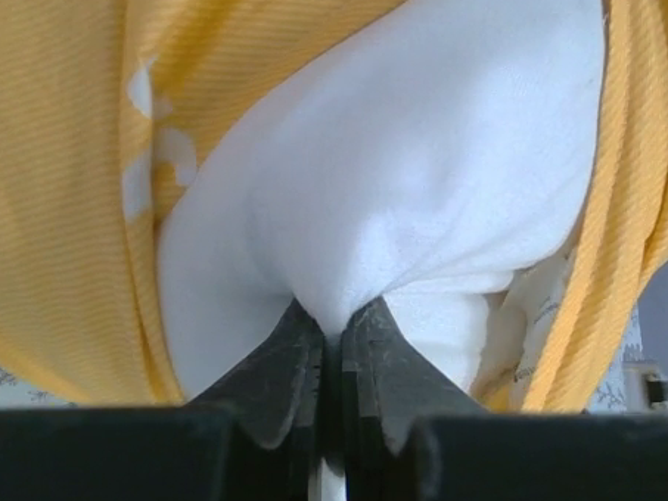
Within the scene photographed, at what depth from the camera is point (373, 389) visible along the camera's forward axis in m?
0.085

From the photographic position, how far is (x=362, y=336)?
0.107m

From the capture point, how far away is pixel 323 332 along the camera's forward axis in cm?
11.2

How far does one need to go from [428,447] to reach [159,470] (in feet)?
0.045

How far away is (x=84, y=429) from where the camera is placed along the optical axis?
0.035 m

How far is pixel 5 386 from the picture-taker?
37.5cm

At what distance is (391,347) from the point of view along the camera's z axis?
10.3cm

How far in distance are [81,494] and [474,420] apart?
2.0 cm

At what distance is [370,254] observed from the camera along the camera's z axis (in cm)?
11.2

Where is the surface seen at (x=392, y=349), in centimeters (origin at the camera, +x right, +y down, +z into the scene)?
(0.9, 1.6, 10.0)

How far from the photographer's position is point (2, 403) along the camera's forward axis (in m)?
0.373

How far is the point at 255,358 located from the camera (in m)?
0.097

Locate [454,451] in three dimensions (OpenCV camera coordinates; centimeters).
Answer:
(0.6, 1.0, 3.3)

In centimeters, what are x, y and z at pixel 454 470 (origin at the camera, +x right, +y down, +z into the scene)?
(0.6, 1.1, 3.2)
